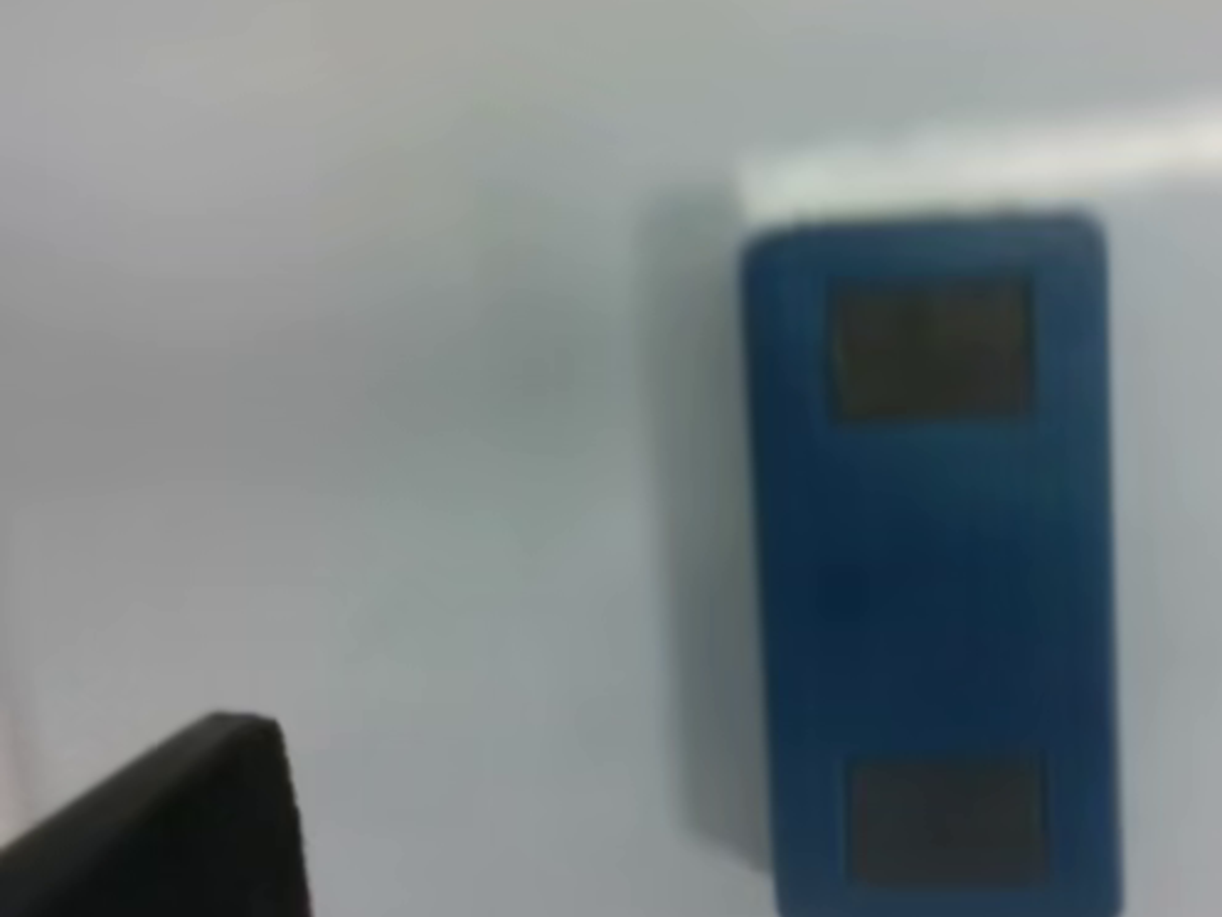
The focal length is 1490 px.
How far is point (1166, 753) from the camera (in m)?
0.23
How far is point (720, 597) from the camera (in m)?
0.23
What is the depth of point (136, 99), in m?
0.21
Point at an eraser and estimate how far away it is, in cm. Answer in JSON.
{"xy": [932, 570], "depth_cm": 20.6}
